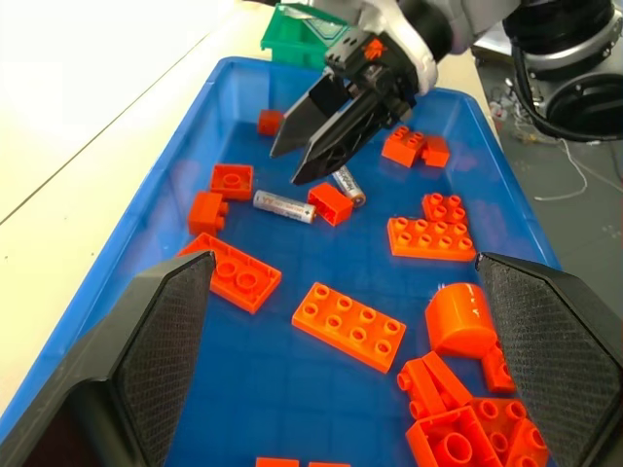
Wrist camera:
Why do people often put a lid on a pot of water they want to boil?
A lid keeps the heat in, so the water boils sooner.

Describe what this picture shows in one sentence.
A robot gripper hovers over a shallow bin of scattered toy bricks and a couple of batteries, with another gripper's fingers visible at the sides.

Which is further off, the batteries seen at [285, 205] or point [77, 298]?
The batteries seen at [285, 205]

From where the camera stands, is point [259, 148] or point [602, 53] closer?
Point [602, 53]

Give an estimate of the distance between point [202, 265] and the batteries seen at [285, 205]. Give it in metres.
0.178 m

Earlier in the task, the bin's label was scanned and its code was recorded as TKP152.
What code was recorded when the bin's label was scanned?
The code was TKP152.

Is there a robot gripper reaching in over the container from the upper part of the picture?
Yes, a robot gripper is reaching in from the upper part of the picture.

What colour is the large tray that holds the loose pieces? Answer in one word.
Blue

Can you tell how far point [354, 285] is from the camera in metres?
0.245 m

